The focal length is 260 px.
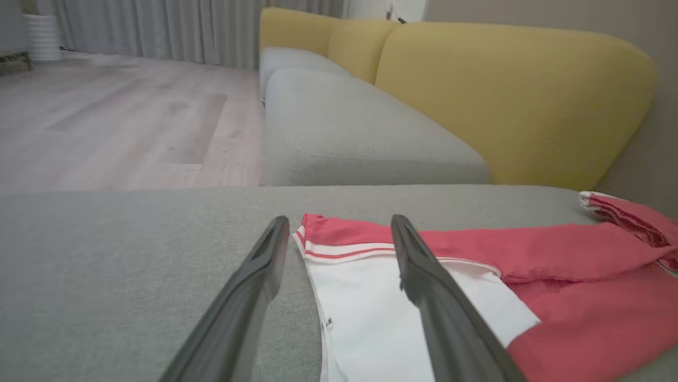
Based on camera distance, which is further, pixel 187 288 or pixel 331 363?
pixel 187 288

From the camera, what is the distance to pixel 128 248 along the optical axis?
0.689 ft

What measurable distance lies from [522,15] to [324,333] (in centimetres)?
133.0

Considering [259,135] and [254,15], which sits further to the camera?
[254,15]

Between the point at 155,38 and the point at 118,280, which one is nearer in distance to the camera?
the point at 118,280

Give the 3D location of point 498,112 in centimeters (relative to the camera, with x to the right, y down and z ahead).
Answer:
(44.6, -25.0, 71.0)

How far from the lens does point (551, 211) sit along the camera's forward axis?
0.391 m

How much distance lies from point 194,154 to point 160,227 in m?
1.032

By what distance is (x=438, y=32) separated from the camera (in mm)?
993

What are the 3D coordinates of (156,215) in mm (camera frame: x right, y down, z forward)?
(-180, 14, 252)

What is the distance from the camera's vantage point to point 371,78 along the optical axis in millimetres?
1519

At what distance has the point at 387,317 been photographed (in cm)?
17.6

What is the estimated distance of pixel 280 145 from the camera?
1.971 feet

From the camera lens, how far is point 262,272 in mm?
75

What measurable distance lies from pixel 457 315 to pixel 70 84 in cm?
255.6

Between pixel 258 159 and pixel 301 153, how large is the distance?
0.716m

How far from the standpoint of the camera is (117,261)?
0.196m

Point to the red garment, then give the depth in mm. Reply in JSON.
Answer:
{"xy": [529, 255], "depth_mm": 247}
